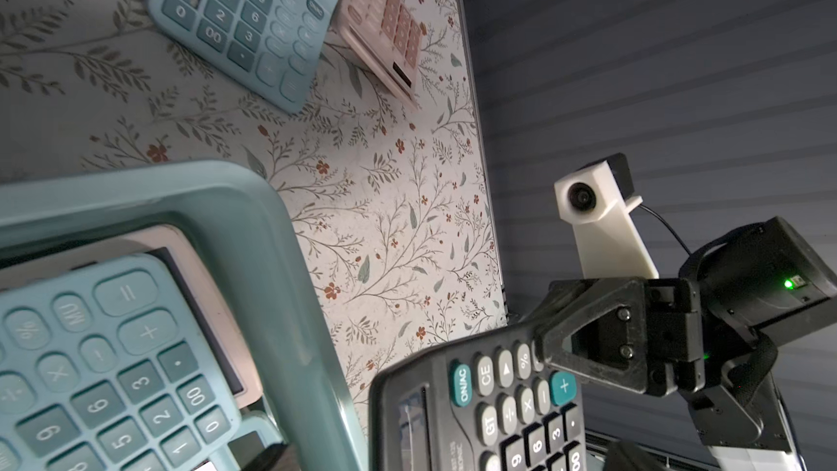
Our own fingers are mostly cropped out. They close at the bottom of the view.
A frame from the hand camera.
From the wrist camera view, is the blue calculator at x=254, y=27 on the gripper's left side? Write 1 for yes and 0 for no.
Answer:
1
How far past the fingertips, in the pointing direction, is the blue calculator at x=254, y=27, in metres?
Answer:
0.275
